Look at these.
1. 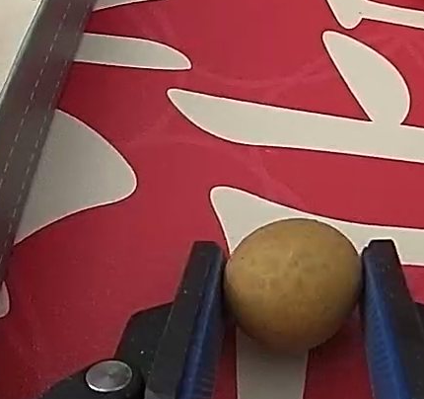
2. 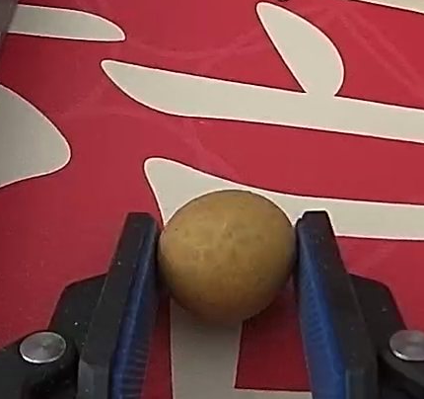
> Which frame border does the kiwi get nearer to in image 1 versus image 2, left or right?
right
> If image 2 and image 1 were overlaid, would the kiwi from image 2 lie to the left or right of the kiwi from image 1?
left
